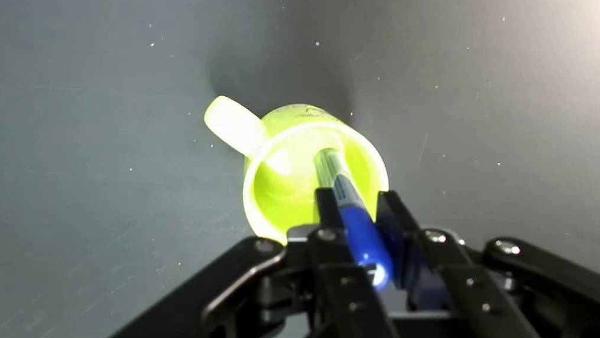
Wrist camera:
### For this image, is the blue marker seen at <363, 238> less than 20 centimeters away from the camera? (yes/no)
yes

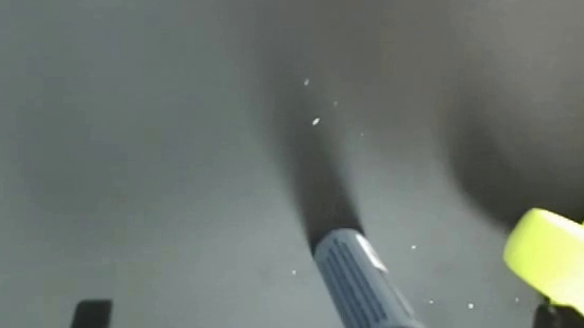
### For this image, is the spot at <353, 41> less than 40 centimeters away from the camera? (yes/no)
yes

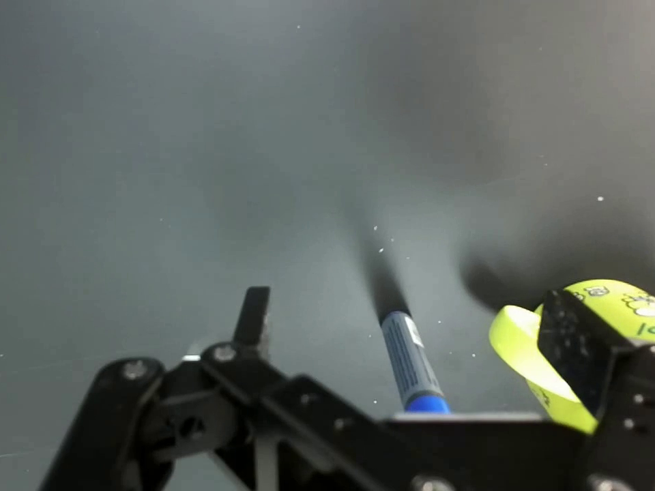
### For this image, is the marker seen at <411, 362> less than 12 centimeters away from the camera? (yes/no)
no

